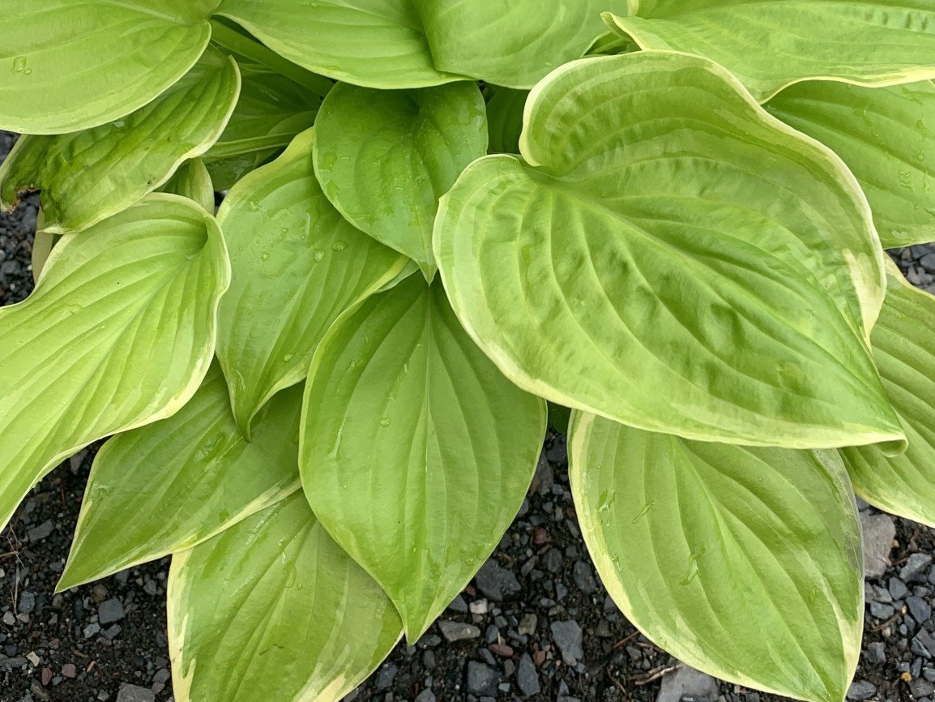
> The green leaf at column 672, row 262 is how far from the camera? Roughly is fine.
0.51m
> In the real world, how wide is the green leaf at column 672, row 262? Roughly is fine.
0.11m
